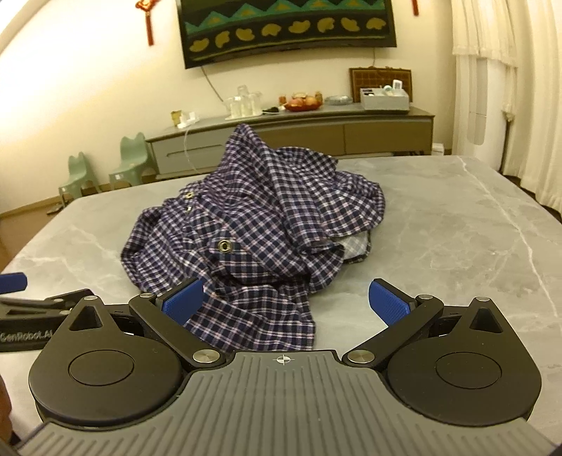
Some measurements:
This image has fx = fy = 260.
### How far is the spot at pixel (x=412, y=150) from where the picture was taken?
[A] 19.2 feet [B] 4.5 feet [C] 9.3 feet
[B]

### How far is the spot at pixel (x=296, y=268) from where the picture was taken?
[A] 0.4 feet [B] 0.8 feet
[B]

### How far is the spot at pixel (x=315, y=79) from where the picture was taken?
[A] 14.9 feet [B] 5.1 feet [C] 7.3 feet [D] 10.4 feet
[B]

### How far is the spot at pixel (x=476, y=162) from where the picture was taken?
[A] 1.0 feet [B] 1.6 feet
[B]

